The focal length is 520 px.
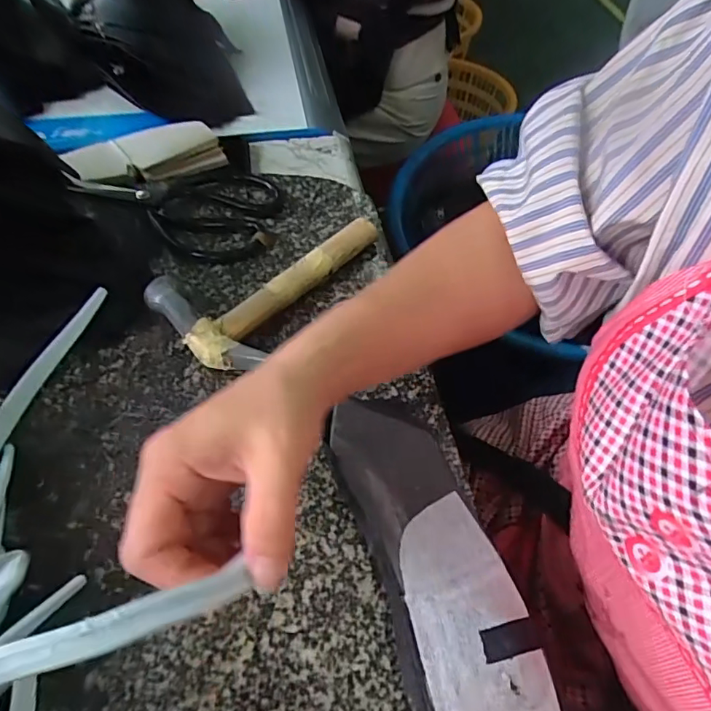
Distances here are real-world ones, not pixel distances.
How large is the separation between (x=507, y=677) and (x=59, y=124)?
65.3cm

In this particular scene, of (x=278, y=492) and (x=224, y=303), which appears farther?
(x=224, y=303)

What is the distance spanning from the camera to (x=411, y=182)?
85.6 cm

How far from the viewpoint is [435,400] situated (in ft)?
1.183

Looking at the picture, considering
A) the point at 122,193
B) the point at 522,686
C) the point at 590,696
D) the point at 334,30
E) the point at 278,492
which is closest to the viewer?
the point at 278,492

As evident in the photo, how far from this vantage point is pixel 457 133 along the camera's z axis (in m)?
0.903

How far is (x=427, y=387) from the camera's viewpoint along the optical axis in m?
0.366

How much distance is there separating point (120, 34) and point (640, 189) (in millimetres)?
589

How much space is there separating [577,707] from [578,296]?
25.5 cm

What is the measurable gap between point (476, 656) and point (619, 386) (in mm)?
142

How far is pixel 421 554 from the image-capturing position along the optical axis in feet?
0.935

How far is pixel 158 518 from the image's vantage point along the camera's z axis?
0.638 ft

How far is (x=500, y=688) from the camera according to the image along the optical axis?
24.0cm

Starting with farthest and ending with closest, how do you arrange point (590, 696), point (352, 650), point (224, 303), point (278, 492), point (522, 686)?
1. point (224, 303)
2. point (590, 696)
3. point (352, 650)
4. point (522, 686)
5. point (278, 492)

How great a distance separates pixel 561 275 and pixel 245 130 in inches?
17.11

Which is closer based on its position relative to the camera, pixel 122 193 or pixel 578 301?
pixel 578 301

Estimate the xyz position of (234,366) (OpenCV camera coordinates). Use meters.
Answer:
(-0.084, 0.008, 0.359)

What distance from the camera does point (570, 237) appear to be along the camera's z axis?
257mm

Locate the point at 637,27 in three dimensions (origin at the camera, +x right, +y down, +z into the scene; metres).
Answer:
(0.787, -0.917, 1.454)

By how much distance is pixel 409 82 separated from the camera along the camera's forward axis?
0.923 m

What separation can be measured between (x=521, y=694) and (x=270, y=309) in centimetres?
27.5

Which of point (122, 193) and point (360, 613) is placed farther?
point (122, 193)

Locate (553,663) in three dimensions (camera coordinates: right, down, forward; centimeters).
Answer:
(12.6, 19.6, 33.1)
